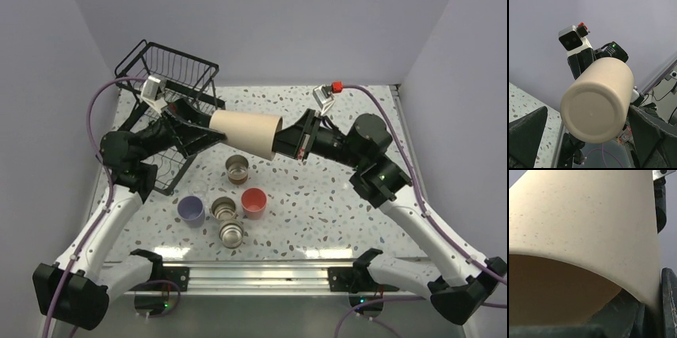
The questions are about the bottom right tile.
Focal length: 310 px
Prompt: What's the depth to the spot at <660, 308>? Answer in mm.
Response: 105 mm.

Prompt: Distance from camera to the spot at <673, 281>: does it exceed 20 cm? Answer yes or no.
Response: No.

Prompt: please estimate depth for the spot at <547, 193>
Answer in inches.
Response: 5 in.

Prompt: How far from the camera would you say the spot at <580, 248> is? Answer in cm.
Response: 10 cm.

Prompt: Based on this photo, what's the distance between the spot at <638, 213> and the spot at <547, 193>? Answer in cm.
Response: 4 cm.

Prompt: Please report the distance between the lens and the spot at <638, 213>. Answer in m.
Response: 0.13 m.

